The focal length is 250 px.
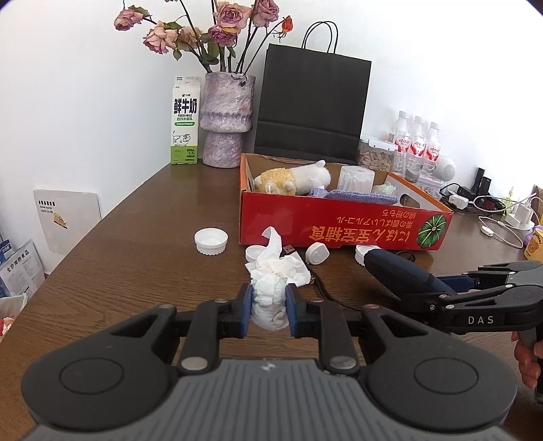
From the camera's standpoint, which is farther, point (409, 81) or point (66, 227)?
point (66, 227)

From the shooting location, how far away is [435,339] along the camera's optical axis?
0.201 ft

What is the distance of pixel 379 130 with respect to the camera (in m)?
0.67

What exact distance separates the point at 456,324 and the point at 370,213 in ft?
0.61

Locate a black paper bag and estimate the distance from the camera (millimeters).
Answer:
(312,102), 544 millimeters

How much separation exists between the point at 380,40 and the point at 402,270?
0.69m

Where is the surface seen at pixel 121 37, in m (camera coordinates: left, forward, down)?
(0.464, 0.522, -0.595)

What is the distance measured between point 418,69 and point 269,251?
29.33 inches

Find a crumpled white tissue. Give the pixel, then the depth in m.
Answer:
(270, 314), 0.132 m

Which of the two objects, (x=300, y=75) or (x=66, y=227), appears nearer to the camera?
(x=300, y=75)

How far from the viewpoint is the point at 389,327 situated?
82 mm

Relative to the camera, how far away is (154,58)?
0.57 m

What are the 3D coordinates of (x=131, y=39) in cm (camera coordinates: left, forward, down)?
(42.6, 52.9, -58.0)

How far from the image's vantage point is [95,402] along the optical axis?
0.04 m

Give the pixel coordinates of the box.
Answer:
(339, 227)

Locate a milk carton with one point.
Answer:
(185, 122)

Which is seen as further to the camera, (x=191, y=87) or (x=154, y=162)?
(x=154, y=162)

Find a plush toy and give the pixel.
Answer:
(299,176)

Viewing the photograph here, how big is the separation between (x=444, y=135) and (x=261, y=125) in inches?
23.93

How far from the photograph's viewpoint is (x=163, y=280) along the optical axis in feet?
0.83

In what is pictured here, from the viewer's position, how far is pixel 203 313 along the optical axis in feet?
0.29

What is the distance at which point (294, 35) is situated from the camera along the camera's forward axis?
1.785ft
